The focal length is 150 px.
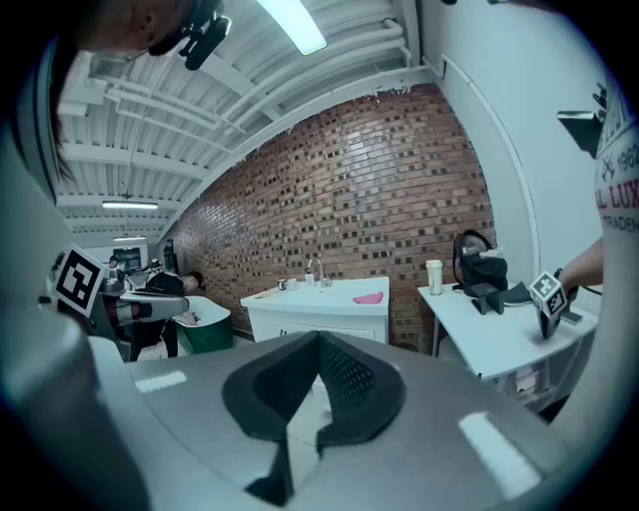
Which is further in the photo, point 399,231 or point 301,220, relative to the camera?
point 301,220

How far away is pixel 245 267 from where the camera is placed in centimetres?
175.4

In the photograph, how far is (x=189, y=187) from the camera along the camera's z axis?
259.6cm

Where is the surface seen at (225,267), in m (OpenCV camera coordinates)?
(-1.376, 0.158, 1.961)

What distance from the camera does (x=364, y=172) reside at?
1.086 metres

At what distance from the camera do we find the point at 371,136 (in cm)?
102.5

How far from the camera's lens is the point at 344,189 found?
45.99 inches

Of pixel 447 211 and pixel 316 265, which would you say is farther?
pixel 316 265

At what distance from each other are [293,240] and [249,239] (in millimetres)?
644

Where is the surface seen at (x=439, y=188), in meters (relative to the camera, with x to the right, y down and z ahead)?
(0.858, -0.498, 0.867)

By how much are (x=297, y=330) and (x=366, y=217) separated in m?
0.951

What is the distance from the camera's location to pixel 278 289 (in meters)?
1.375

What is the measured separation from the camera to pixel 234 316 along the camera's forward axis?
1997 mm

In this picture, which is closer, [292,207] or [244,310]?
[292,207]

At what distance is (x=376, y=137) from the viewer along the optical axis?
1010mm

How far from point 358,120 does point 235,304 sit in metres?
2.625

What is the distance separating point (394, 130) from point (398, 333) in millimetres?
1661
